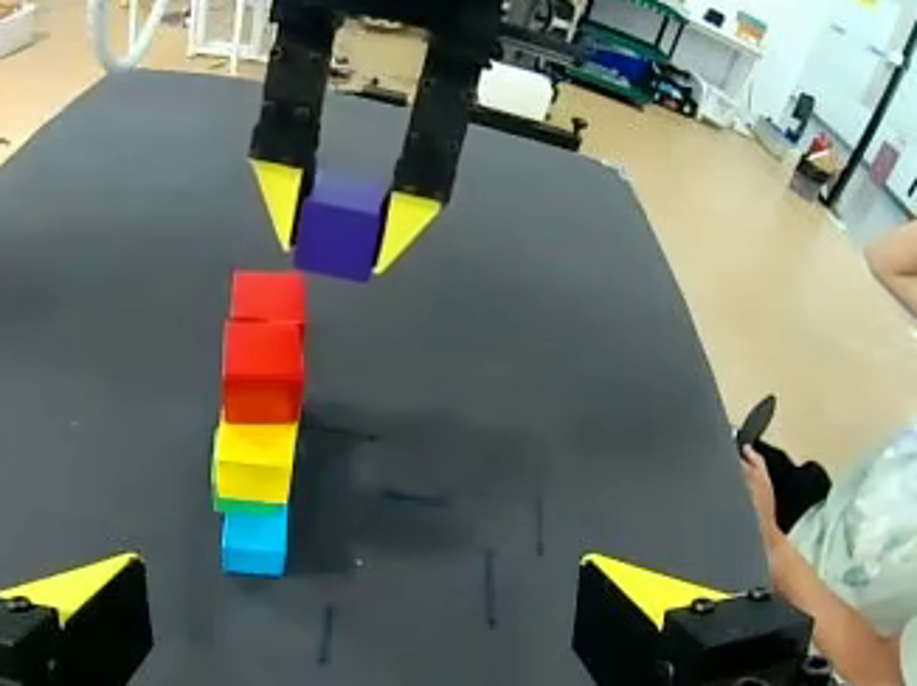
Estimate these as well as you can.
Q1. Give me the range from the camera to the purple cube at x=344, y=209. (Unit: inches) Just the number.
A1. 8.6

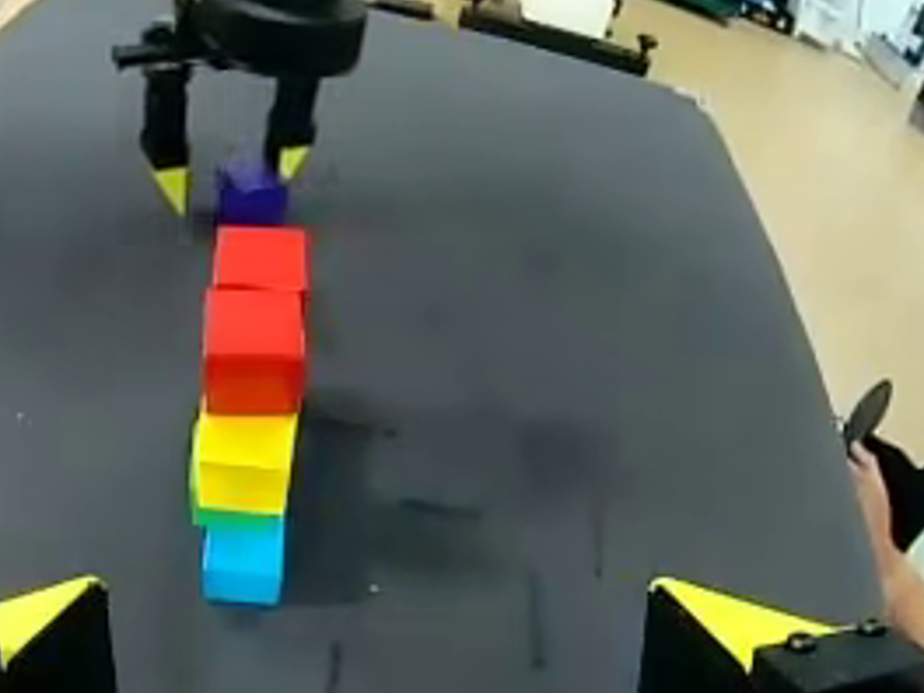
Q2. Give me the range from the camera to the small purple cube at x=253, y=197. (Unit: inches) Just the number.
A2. 16.4

